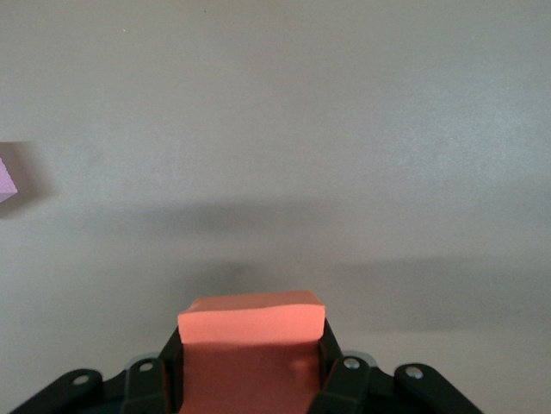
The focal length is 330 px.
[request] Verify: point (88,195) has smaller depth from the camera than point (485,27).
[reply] No
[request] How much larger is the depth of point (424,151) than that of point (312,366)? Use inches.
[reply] 5.8 inches
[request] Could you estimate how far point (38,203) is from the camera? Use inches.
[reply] 13.6 inches
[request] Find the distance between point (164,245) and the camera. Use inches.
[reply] 12.8 inches
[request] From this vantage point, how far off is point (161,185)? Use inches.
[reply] 12.6 inches
